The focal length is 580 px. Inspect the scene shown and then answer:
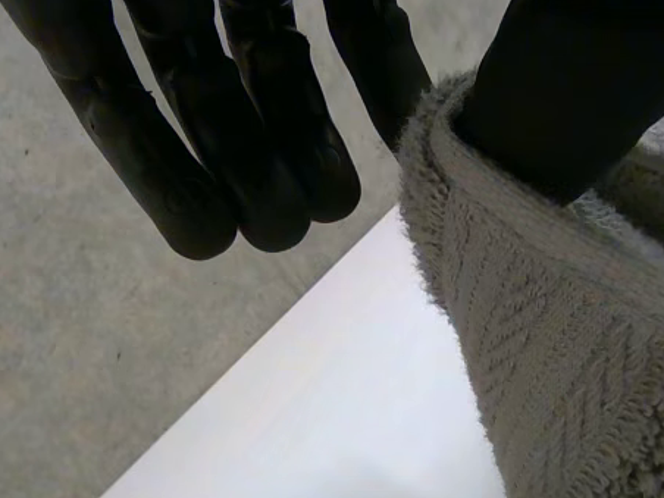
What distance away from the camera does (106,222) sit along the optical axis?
2.027 feet

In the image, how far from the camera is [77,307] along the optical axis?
1.986 feet

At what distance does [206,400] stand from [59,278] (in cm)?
20.6

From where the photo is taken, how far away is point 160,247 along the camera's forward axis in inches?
25.41

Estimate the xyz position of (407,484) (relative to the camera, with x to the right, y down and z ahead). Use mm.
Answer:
(49, 153, 372)

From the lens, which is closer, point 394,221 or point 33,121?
point 33,121

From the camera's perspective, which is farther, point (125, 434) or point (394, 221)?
point (394, 221)

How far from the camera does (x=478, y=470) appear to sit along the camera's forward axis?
0.35 m

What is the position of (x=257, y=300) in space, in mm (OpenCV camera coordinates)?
(-90, 63, 704)

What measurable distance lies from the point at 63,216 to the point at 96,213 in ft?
0.10

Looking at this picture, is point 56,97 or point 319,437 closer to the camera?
point 319,437

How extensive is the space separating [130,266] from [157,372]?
0.12 metres

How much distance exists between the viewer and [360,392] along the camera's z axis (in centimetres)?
48.3

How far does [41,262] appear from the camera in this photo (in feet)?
1.93

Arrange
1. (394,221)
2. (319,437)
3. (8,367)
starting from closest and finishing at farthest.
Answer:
(319,437) < (8,367) < (394,221)

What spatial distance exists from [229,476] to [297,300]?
270 mm

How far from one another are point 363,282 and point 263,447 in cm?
22.4

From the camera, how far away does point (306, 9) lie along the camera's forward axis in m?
0.72

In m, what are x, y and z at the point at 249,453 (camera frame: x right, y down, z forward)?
(-0.074, 0.181, 0.508)

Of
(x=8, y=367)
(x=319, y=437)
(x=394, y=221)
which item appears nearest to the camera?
(x=319, y=437)

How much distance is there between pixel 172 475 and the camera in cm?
55.9

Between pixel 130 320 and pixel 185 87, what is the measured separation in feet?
1.82

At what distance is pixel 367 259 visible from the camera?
69.6 centimetres
